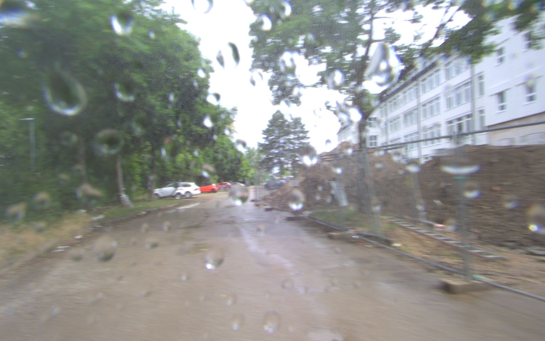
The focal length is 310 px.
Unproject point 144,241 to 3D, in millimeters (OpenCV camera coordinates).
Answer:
(-3179, 1679, 7504)

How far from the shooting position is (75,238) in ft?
25.4

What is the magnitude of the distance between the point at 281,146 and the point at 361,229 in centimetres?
6269

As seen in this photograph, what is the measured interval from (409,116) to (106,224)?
55.1 metres

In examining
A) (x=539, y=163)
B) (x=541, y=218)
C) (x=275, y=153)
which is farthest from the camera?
(x=275, y=153)

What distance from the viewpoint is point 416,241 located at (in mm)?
6676

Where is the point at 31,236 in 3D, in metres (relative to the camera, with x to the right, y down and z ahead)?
(-4.85, 1.27, 6.04)

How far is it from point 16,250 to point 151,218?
6.52m

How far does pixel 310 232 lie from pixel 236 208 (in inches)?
304

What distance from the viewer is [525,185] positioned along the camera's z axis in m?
8.42

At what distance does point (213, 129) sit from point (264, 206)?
6269 millimetres

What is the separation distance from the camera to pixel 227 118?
68.4ft

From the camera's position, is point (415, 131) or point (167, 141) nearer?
point (167, 141)

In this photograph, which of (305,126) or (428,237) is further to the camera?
(305,126)

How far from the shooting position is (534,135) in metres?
25.9

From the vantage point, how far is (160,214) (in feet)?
44.0

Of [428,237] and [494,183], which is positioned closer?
[428,237]

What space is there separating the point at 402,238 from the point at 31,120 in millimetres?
17369

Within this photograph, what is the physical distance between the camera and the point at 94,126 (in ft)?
56.0

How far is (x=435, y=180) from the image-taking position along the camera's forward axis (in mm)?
10918

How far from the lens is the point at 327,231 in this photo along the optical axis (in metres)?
8.28

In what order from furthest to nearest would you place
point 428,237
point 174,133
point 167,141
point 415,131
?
1. point 415,131
2. point 174,133
3. point 167,141
4. point 428,237

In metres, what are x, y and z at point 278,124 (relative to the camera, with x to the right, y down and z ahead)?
(1.44, -9.94, 70.94)
